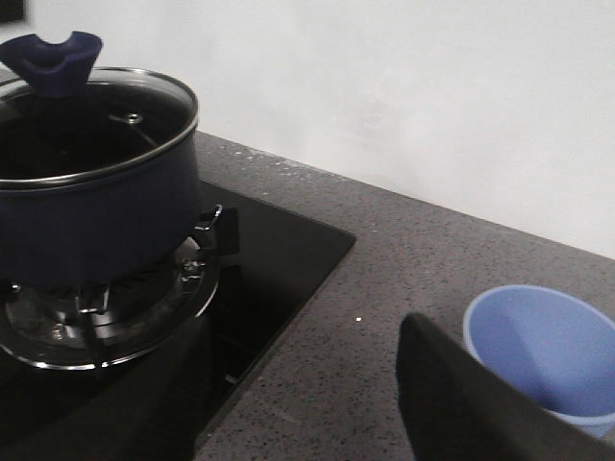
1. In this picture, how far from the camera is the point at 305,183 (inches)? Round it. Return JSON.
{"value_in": 21}
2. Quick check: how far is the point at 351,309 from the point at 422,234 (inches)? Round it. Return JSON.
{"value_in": 5}
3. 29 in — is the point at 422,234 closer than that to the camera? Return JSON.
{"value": true}
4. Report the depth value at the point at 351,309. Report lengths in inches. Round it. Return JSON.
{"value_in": 15}
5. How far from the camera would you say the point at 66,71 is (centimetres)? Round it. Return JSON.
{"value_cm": 29}
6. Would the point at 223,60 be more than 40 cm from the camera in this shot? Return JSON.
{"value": true}
